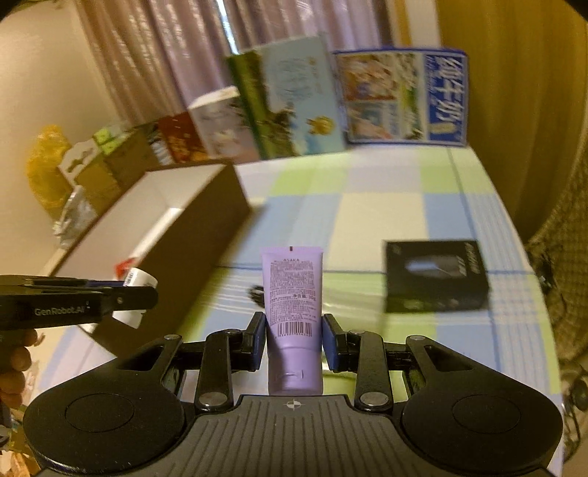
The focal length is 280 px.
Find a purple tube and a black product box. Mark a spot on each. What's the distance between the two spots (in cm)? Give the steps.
Purple tube: at (291, 304), depth ≈ 13.6 cm
Black product box: at (435, 275), depth ≈ 27.4 cm
Gap in the image plane ≈ 15.6 cm
Depth gap = 27.4 - 13.6 = 13.8 cm
Total distance = √(gap in the image plane² + depth gap²) = √(15.6² + 13.8²) = 20.8 cm
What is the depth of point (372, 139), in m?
0.568
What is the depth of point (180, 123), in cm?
58.8
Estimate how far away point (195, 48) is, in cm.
115.2
